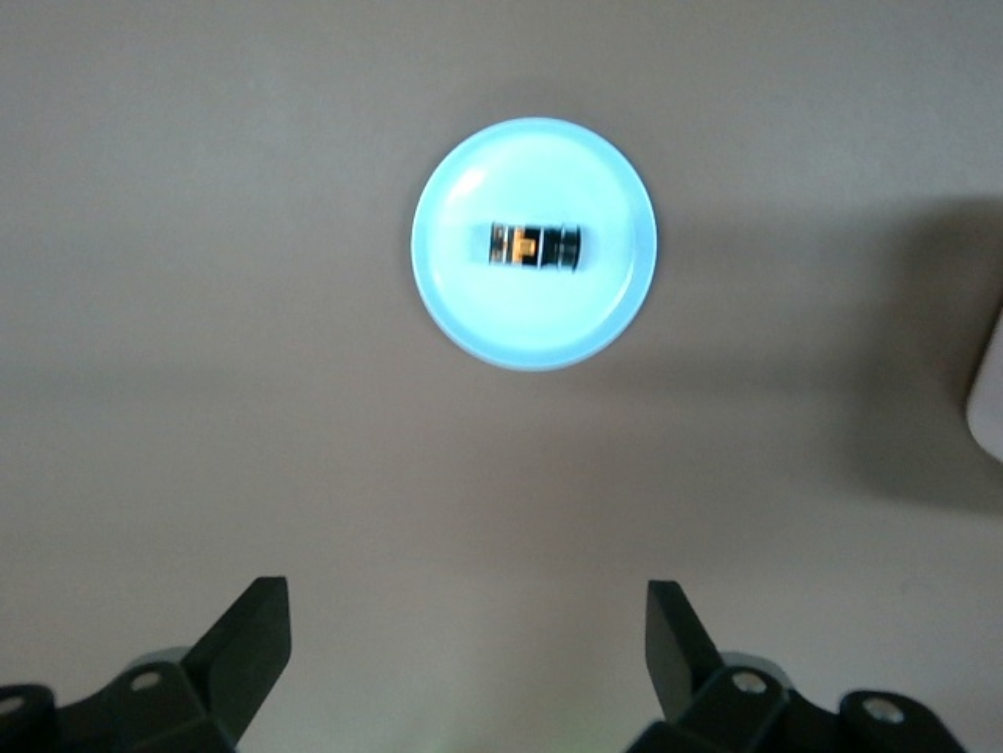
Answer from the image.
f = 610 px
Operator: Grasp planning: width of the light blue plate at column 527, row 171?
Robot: 185mm
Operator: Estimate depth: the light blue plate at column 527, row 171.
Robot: 453mm
